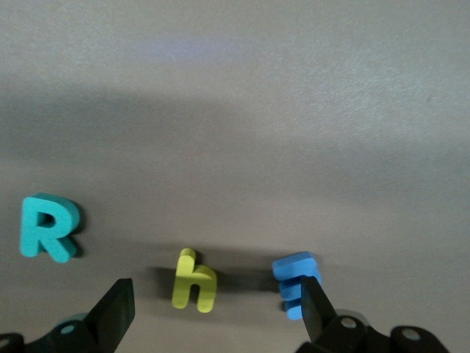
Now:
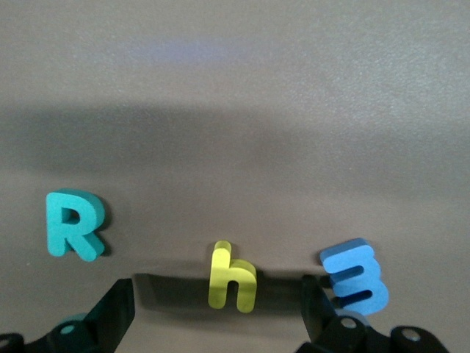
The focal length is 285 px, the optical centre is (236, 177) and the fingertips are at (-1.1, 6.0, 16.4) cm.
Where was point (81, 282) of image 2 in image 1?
[51, 281]
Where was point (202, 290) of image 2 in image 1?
[166, 291]
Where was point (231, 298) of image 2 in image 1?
[192, 299]
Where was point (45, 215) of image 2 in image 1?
[20, 217]
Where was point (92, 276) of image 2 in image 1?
[62, 276]
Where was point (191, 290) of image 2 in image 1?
[155, 290]
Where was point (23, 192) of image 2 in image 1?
out of view
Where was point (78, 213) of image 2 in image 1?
[53, 218]
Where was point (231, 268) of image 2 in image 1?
[194, 273]
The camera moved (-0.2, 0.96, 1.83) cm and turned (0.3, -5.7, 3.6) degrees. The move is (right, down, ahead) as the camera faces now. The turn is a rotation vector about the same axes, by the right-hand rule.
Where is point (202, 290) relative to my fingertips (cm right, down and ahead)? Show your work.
Same point in image 1: (166, 291)
Lens distortion: small
Without the rotation = (166, 291) rotated by (-0.3, 5.7, -3.6) degrees = (202, 294)
Parallax in y = 294 − 290 = 4 px, too small to triangulate
Depth by eye ≈ 15.0 cm
Right of the camera = (x − centre x) × depth / focal length = (202 − 236) × 15.0 / 285 = -1.8 cm
Down from the camera = (y − centre y) × depth / focal length = (290 − 177) × 15.0 / 285 = 5.9 cm
From the fingertips = (right, down, depth) − fingertips = (-1.8, 5.9, 15.0) − (-1.1, 6.0, 16.4) = (-0.7, -0.1, -1.4) cm
Is that point where the fingertips would close? yes
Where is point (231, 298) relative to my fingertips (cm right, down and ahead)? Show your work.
Same point in image 1: (192, 299)
Lens distortion: small
Without the rotation = (192, 299) rotated by (-0.3, 5.7, -3.6) degrees = (228, 301)
Parallax in x = 228 − 231 = -3 px, too small to triangulate
Depth by eye ≈ 15.0 cm
Right of the camera = (x − centre x) × depth / focal length = (231 − 236) × 15.0 / 285 = -0.3 cm
Down from the camera = (y − centre y) × depth / focal length = (298 − 177) × 15.0 / 285 = 6.4 cm
From the fingertips = (right, down, depth) − fingertips = (-0.3, 6.4, 15.0) − (-1.1, 6.0, 16.4) = (0.8, 0.4, -1.4) cm
Is that point where the fingertips would close? yes
